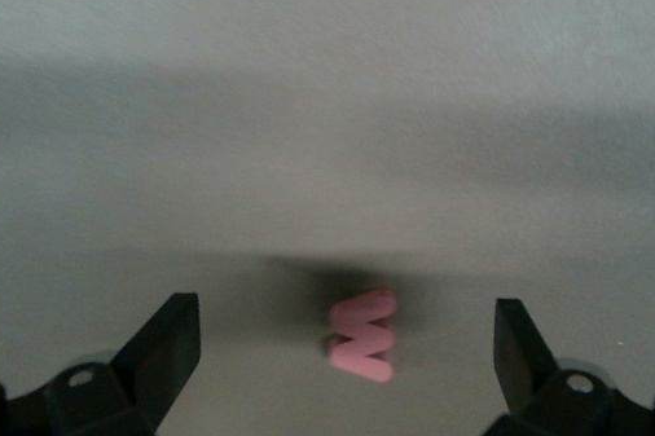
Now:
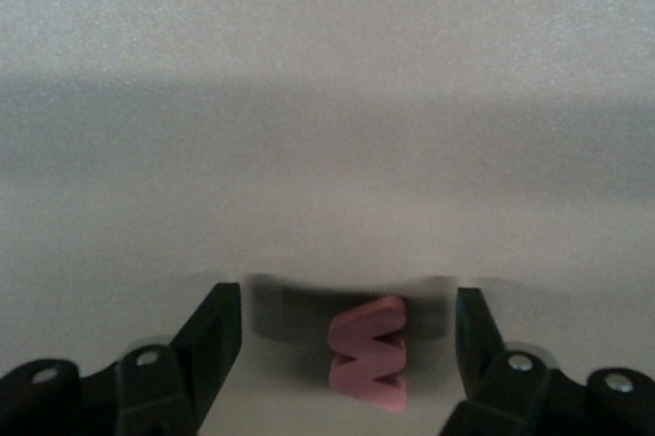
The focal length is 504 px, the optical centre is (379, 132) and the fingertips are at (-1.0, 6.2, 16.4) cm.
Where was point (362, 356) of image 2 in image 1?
[356, 336]
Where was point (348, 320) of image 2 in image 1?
[346, 307]
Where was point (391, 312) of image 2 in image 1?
[385, 302]
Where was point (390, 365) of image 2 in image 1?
[380, 344]
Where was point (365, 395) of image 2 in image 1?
[356, 367]
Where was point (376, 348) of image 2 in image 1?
[369, 330]
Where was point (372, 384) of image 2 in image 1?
[363, 359]
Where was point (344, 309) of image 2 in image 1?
[342, 298]
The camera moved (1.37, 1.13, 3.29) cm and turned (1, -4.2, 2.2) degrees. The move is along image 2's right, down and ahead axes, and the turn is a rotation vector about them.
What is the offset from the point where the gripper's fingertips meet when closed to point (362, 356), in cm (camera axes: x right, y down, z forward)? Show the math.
Same point in image 1: (356, 336)
Lens distortion: small
Corrected for the turn = (356, 336) rotated by (-1, 4.2, -2.2) degrees = (401, 346)
Disparity in x = 401 - 362 = 39 px
Pixels from centre = 401 - 379 = 22 px
Depth = (focal length * move right - pixels from centre * move ahead) / disparity = (504 * 1.37 - 22 * 3.29) / 39 = (690.48 - 72.38) / 39 = 618.1 / 39 = 15.8 cm
Right of the camera = (x - centre x) * depth / focal length = (362 - 379) * 15.8 / 504 = -0.5 cm
Down from the camera = (y - centre y) * depth / focal length = (356 - 132) * 15.8 / 504 = 7.0 cm
Offset = (right, down, depth) - fingertips = (-0.5, 7.0, 15.8) - (-1.0, 6.2, 16.4) = (0.5, 0.8, -0.6) cm
Would the fingertips close on that exact spot? yes
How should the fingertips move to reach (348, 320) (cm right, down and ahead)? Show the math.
Same point in image 1: (346, 307)
Lens distortion: small
Corrected for the turn = (346, 307) rotated by (-1, 4.2, -2.2) degrees = (390, 317)
Disparity in x = 390 - 348 = 42 px
Pixels from centre = 390 - 379 = 11 px
Depth = (focal length * move right - pixels from centre * move ahead) / disparity = (504 * 1.37 - 11 * 3.29) / 42 = (690.48 - 36.19) / 42 = 654.29 / 42 = 15.6 cm
Right of the camera = (x - centre x) * depth / focal length = (348 - 379) * 15.6 / 504 = -1.0 cm
Down from the camera = (y - centre y) * depth / focal length = (320 - 132) * 15.6 / 504 = 5.8 cm
Offset = (right, down, depth) - fingertips = (-1.0, 5.8, 15.6) - (-1.0, 6.2, 16.4) = (0.0, -0.4, -0.8) cm
Would the fingertips close on that exact spot? yes
